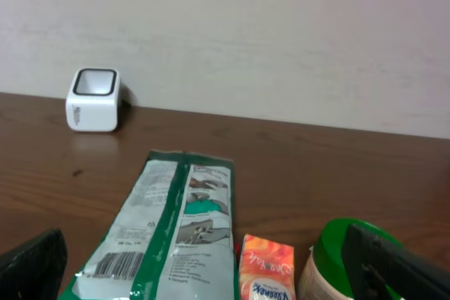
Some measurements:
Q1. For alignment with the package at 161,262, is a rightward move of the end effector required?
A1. No

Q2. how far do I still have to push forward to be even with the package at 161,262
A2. 103 mm

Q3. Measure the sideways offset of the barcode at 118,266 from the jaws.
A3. 69 mm to the left

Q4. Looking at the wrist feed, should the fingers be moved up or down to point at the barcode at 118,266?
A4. Down

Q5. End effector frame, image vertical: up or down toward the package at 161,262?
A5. Down

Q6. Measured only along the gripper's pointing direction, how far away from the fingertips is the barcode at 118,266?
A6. 98 mm

